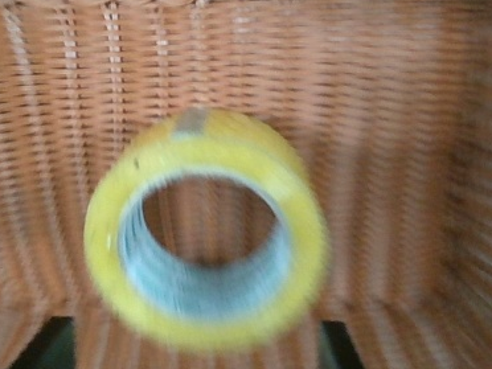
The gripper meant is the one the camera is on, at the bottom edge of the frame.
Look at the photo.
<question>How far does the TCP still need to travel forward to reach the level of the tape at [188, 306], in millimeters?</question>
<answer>~96 millimeters.</answer>
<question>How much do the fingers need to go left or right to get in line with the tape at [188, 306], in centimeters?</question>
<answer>Left by 1.1 centimeters.</answer>
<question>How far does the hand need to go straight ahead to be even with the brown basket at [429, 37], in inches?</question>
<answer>~4.0 inches.</answer>
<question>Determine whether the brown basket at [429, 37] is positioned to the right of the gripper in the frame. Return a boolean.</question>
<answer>True</answer>
